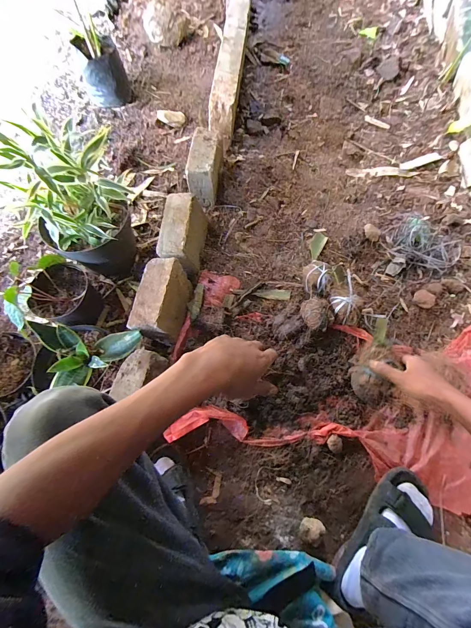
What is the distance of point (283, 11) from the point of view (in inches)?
50.99

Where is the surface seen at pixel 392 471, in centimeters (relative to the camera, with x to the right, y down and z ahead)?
(34.4, 34.4, 64.7)

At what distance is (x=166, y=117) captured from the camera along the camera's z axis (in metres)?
1.060

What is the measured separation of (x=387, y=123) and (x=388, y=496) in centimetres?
118.9

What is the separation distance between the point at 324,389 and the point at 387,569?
332 mm

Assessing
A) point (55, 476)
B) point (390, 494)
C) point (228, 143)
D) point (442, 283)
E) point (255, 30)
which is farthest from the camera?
point (255, 30)

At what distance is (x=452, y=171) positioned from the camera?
36.35 inches

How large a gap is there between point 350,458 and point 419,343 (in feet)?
1.157

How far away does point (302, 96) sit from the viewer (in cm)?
110.8

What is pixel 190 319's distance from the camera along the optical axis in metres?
0.763

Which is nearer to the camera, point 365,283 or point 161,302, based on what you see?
point 161,302

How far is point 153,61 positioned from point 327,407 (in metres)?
1.459

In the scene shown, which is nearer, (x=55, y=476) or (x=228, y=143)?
(x=55, y=476)

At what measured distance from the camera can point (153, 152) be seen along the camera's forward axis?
104.4 cm

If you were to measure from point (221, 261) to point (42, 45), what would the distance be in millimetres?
1246

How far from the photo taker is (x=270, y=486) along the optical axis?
2.097 ft

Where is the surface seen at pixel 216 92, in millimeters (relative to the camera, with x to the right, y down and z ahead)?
(-59, -670, 896)

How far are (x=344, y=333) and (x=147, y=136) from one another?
0.958 m

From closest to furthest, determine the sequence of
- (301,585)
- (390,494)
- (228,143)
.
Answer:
1. (301,585)
2. (390,494)
3. (228,143)

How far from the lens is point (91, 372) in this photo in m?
0.646

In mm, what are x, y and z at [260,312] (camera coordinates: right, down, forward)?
(68, -5, 801)

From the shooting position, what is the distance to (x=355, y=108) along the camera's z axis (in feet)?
3.590
